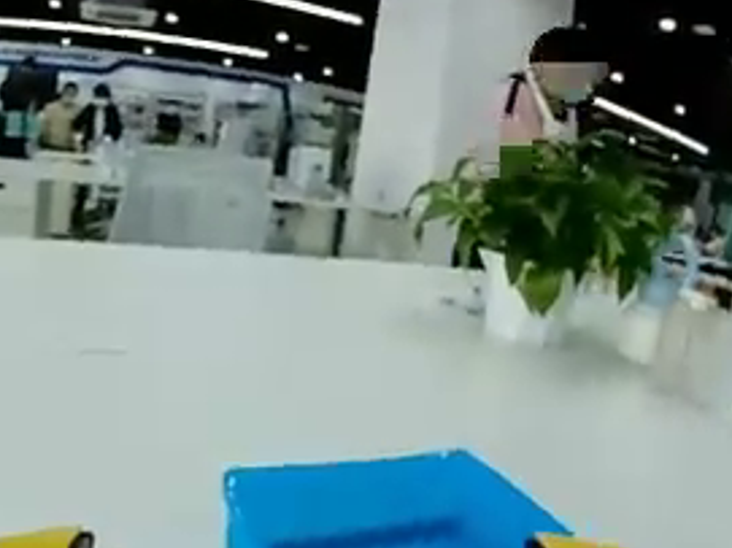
As the crow flies, the spot at pixel (279, 128) to the potted plant located at (552, 222) is 442.9 centimeters.
The potted plant located at (552, 222) is at a depth of 72.1 centimeters.
Measured in 3D, the distance from the spot at pixel (476, 390) to the spot at pixel (417, 530) is 30.9 centimeters.
